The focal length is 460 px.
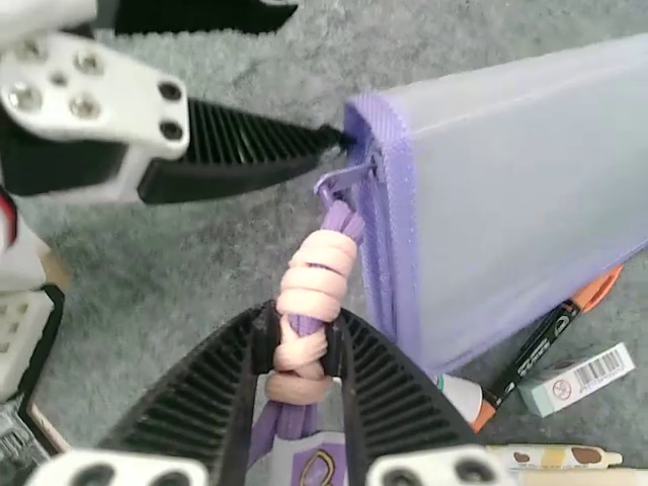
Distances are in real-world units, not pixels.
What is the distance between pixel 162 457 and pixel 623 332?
10.29 inches

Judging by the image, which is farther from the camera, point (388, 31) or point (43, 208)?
point (388, 31)

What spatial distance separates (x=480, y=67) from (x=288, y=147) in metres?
0.198

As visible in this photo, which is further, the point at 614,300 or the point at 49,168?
the point at 614,300

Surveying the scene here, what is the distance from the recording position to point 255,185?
0.128m

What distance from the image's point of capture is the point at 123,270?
244mm

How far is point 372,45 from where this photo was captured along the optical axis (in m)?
0.279

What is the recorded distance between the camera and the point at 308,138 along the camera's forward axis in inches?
5.46

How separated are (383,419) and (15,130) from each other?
8.8 cm

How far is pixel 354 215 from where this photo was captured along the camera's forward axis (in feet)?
0.413

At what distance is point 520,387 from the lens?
0.795ft

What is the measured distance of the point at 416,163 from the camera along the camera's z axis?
134 mm

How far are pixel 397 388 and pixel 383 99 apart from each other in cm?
8.3

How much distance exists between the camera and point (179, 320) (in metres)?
0.241

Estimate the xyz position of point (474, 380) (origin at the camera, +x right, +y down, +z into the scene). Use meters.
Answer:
(0.075, 0.073, 0.245)

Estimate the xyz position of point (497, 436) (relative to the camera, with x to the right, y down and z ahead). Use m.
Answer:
(0.085, 0.101, 0.240)
